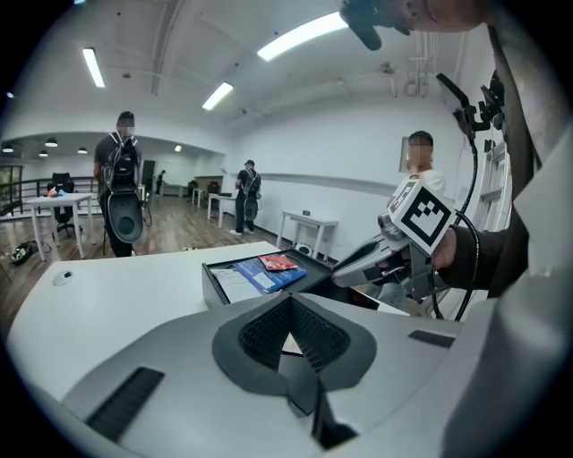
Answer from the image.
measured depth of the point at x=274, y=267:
250mm
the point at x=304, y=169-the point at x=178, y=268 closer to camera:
the point at x=178, y=268
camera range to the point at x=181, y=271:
284mm
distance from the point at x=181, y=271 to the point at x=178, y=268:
15mm
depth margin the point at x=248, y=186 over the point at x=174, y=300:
2405mm
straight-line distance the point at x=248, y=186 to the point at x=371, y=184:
2198mm
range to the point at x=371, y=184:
1790mm
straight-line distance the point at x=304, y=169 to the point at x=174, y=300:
2630mm
